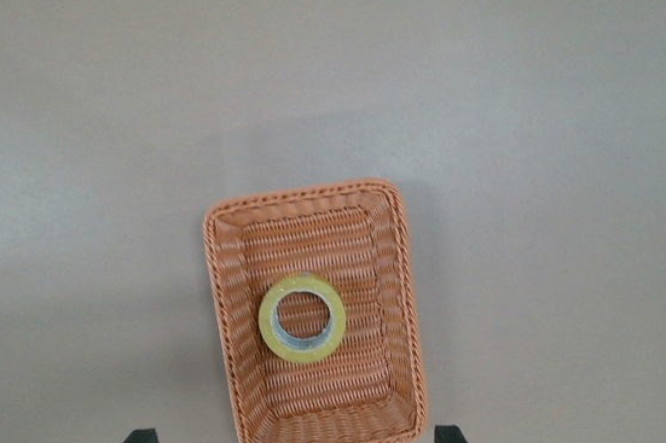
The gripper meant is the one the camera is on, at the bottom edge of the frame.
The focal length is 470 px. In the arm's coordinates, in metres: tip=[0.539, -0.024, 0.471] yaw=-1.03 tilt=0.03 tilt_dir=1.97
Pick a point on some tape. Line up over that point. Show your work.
Tape: pixel (299, 350)
Where the gripper would land: (325, 270)
Gap right in the image ~ -0.035 m
Gap up in the image ~ -0.098 m
Image right, in the arm's axes = (cos(yaw), sin(yaw)) = (cos(-1.03), sin(-1.03)) = (0.515, -0.857)
Image up, in the arm's axes = (-sin(yaw), cos(yaw)) = (0.857, 0.515)
Move = gap right * image right + gap up * image up = -0.035 * (0.515, -0.857) + (-0.098) * (0.857, 0.515) = (-0.102, -0.020) m
Goal = tip + move = (0.539, -0.024) + (-0.102, -0.020) = (0.437, -0.044) m
Length of the move = sqrt((-0.102)**2 + (-0.020)**2) = 0.104 m
Already lined up (within 0.02 m)? 0.104 >= 0.02, so no
